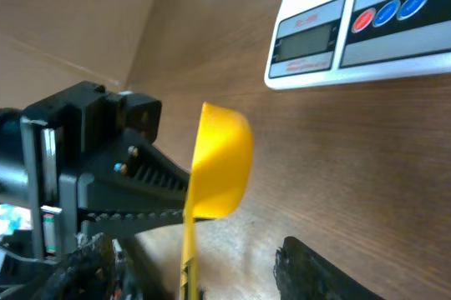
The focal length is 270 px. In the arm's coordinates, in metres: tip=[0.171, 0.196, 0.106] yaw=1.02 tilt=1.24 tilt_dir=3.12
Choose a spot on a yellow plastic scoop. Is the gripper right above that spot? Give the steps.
Yellow plastic scoop: pixel (224, 140)
Where the gripper would land: (372, 270)
Offset right in the picture: about -0.004 m
Offset up in the picture: about 0.053 m
Picture right, in the arm's axes = (cos(yaw), sin(yaw)) = (cos(1.02), sin(1.02)) = (0.523, 0.852)
Picture up, in the arm's axes = (-sin(yaw), cos(yaw)) = (-0.852, 0.523)
Move = offset right * picture right + offset up * picture up = -0.004 * (0.523, 0.852) + 0.053 * (-0.852, 0.523) = (-0.047, 0.024) m
New position = tip + move = (0.171, 0.196) + (-0.047, 0.024) = (0.124, 0.220) m
Distance to move = sqrt((-0.047)^2 + 0.024^2) = 0.053 m
Lined up (within 0.02 m)? 0.053 >= 0.02, so no
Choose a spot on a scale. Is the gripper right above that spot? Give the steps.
Scale: pixel (347, 41)
Where the gripper would land: (372, 270)
Offset right in the picture: about 0.036 m, ignoring height (the point only appears left of the landing spot because of the viewpoint)
Offset up in the picture: about 0.143 m
Picture right, in the arm's axes = (cos(yaw), sin(yaw)) = (cos(1.02), sin(1.02)) = (0.523, 0.852)
Picture up, in the arm's axes = (-sin(yaw), cos(yaw)) = (-0.852, 0.523)
Move = offset right * picture right + offset up * picture up = 0.036 * (0.523, 0.852) + 0.143 * (-0.852, 0.523) = (-0.103, 0.105) m
New position = tip + move = (0.171, 0.196) + (-0.103, 0.105) = (0.068, 0.301) m
Distance to move = sqrt((-0.103)^2 + 0.105^2) = 0.147 m
Lined up (within 0.02 m)? 0.147 >= 0.02, so no
